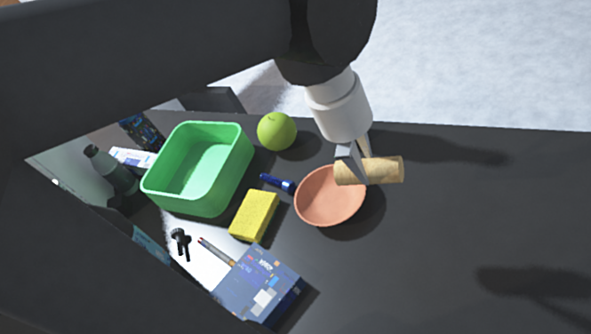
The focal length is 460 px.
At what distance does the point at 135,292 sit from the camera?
31.7cm

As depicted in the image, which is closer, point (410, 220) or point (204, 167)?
point (410, 220)

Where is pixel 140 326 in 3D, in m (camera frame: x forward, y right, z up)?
(0.326, -0.112, -0.116)

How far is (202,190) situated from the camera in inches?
38.37

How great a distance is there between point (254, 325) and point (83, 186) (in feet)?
1.87

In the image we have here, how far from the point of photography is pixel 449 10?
2.53 meters

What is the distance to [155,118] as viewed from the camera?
1217mm

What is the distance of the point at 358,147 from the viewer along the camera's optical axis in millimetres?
889

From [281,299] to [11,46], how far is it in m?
0.57

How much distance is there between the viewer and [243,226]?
0.84 meters

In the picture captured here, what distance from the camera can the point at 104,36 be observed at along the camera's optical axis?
258 mm

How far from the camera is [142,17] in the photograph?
0.28 m

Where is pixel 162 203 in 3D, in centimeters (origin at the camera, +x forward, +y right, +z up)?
(95.9, -28.3, -7.9)

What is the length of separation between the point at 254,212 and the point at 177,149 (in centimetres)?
30.1

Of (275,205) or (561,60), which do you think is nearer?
(275,205)

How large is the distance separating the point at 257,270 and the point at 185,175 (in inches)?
13.94

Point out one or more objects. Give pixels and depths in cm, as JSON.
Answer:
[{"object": "bolt", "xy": [280, 183], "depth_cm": 88.3}, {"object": "bowl", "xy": [326, 198], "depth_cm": 83.9}, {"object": "sponge", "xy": [254, 216], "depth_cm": 84.7}, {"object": "cylinder", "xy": [372, 170], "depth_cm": 60.8}]

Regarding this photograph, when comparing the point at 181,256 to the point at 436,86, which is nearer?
the point at 181,256
